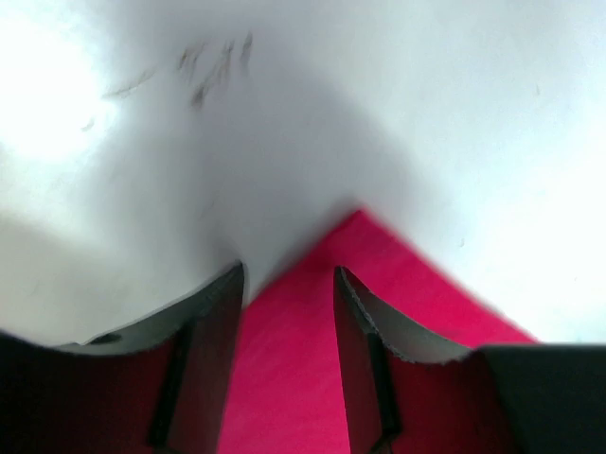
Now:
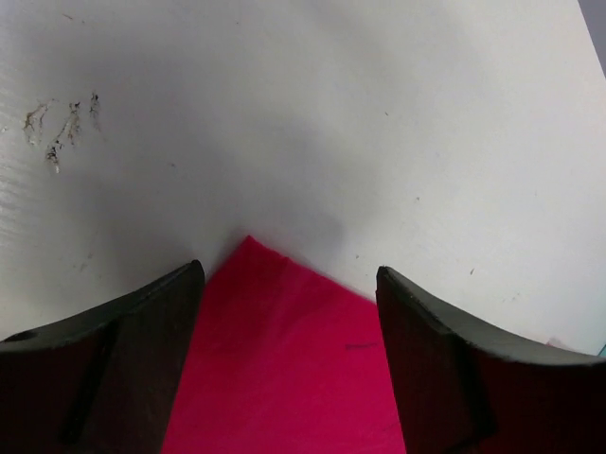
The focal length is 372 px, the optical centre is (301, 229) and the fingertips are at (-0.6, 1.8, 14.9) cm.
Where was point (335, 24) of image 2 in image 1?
out of view
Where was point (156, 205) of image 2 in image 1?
[281, 162]
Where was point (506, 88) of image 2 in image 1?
out of view
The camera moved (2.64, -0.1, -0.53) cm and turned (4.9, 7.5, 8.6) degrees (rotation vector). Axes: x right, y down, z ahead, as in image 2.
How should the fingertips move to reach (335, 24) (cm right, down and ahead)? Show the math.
Same point in image 1: out of view, so can't triangulate
Estimated depth ≈ 13.4 cm
Right of the camera = (x − centre x) × depth ÷ focal length = (335 − 301) × 13.4 ÷ 372 = 1.2 cm
Down from the camera = (y − centre y) × depth ÷ focal length = (24 − 229) × 13.4 ÷ 372 = -7.4 cm
Offset = (right, down, depth) − fingertips = (1.2, -7.4, 13.4) − (-0.6, 1.8, 14.9) = (1.8, -9.2, -1.5) cm
If I closed now, would that point be between the fingertips? no
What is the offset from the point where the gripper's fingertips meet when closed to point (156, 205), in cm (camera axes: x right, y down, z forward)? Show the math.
Same point in image 1: (281, 162)
Lens distortion: small
With the camera's turn undone = (281, 162) rotated by (-4.9, -7.5, -8.6) degrees = (225, 201)
Disparity in x = 225 − 156 = 69 px
Pixels from centre = 225 − 301 = -76 px
Depth = (focal length × move right − pixels from centre × move ahead) ÷ disparity = (372 × 2.64 − (-76) × (-0.53)) ÷ 69 = (982.08 − 40.28) ÷ 69 = 941.8 ÷ 69 = 13.6 cm
Right of the camera = (x − centre x) × depth ÷ focal length = (156 − 301) × 13.6 ÷ 372 = -5.3 cm
Down from the camera = (y − centre y) × depth ÷ focal length = (205 − 229) × 13.6 ÷ 372 = -0.9 cm
Offset = (right, down, depth) − fingertips = (-5.3, -0.9, 13.6) − (-0.6, 1.8, 14.9) = (-4.7, -2.7, -1.3) cm
If I closed now, would that point be between the fingertips? no
